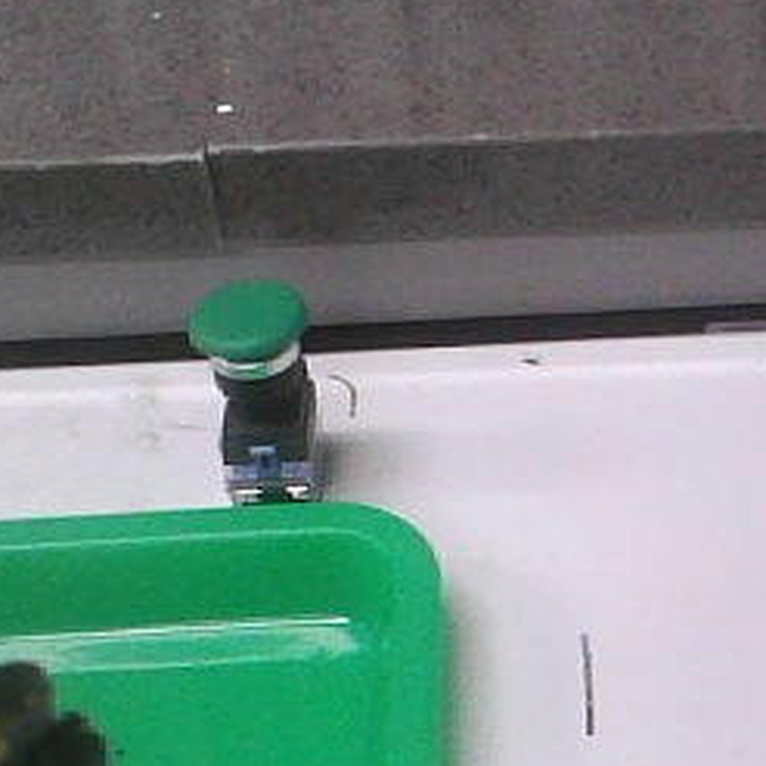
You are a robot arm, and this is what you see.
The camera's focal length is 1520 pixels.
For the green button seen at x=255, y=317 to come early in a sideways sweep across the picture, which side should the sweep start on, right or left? left
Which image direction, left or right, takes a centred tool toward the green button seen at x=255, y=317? left
